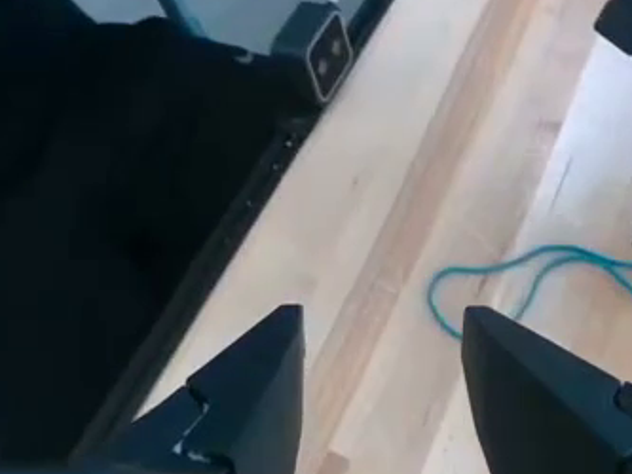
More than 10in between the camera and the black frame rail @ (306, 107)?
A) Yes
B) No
A)
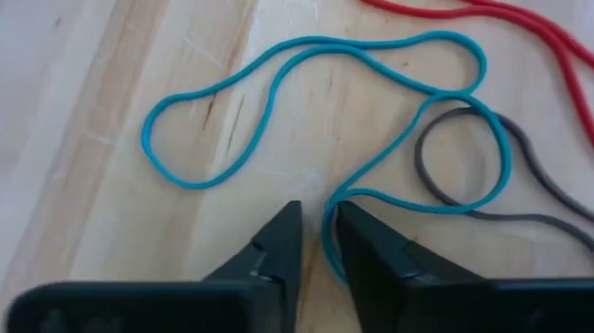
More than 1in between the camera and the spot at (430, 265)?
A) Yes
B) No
A)
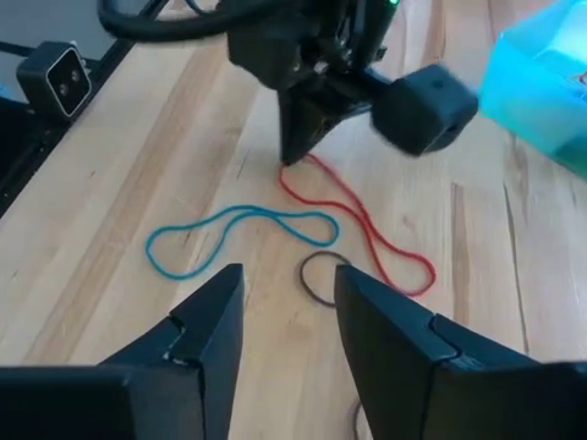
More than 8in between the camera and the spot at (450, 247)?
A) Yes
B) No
A)
